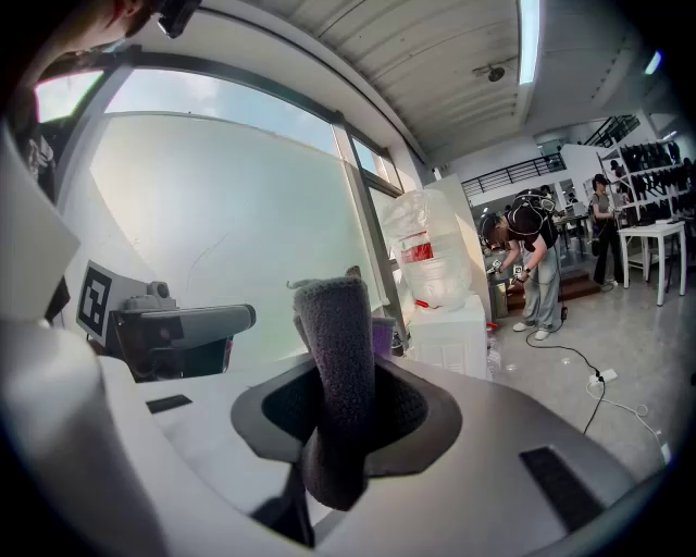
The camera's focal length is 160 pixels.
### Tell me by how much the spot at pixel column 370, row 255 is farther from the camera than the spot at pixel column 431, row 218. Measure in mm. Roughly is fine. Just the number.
722

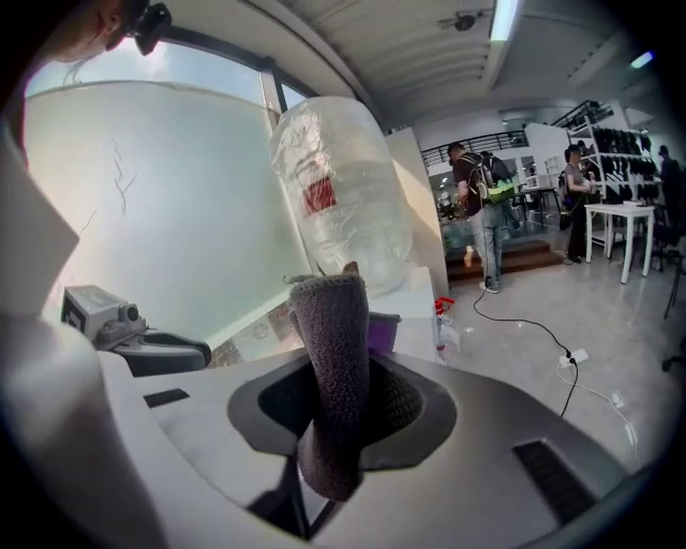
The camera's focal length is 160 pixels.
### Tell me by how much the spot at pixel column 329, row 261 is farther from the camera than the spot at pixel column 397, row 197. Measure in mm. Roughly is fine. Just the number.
62

